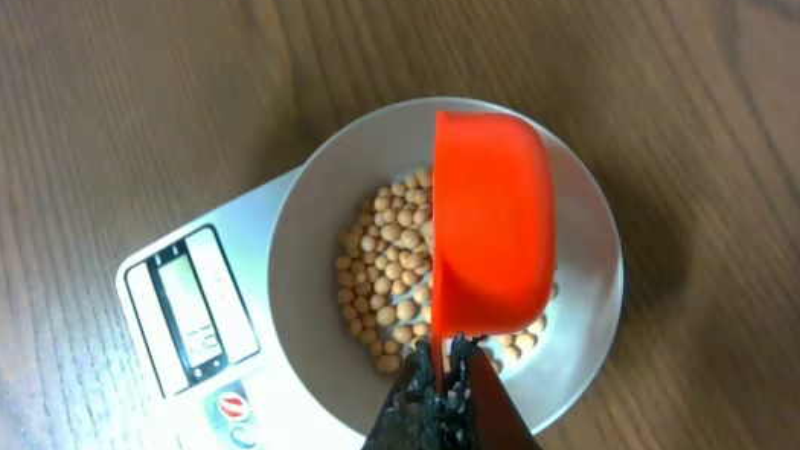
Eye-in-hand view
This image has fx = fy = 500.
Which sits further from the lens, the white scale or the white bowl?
white scale
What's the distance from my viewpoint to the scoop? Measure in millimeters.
120
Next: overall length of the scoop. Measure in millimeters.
56
